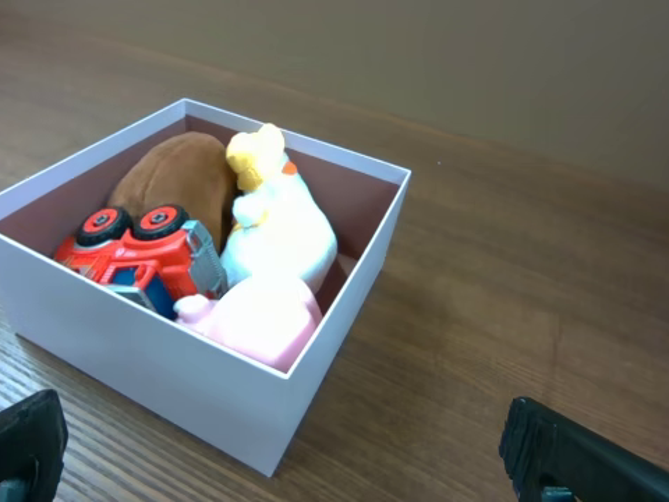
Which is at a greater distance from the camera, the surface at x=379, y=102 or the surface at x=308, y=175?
the surface at x=379, y=102
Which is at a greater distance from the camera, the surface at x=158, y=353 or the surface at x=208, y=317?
the surface at x=208, y=317
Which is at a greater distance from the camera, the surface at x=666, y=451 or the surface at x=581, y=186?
the surface at x=581, y=186
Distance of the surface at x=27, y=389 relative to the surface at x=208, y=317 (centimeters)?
roughly 11.8 cm
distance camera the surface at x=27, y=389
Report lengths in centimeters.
roughly 23.9 cm
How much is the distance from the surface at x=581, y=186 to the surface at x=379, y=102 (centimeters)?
roughly 26.7 cm
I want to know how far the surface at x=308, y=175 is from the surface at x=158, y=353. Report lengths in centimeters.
roughly 18.8 cm
